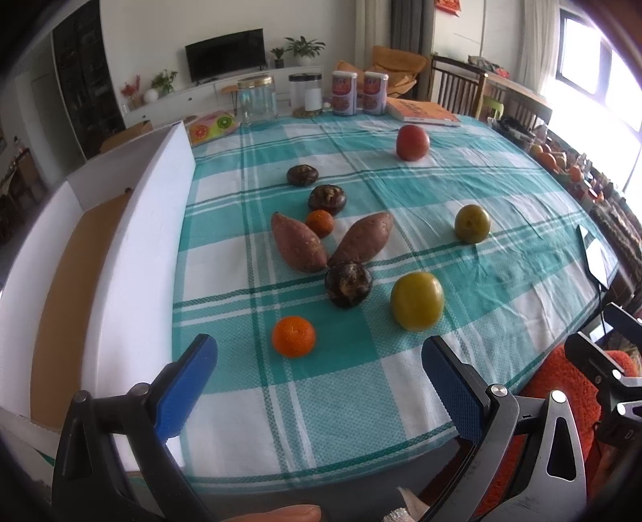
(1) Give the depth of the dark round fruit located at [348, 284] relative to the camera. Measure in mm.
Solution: 213 millimeters or so.
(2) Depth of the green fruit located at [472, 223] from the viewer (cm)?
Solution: The green fruit located at [472, 223] sits about 25.0 centimeters away.
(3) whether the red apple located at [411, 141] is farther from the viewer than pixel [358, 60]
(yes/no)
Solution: No
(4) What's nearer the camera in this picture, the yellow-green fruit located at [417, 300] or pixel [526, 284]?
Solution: It's the yellow-green fruit located at [417, 300].
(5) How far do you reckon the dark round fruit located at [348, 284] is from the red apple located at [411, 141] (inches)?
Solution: Looks like 11.8 inches.
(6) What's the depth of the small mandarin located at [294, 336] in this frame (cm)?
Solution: That's 18.4 centimeters.
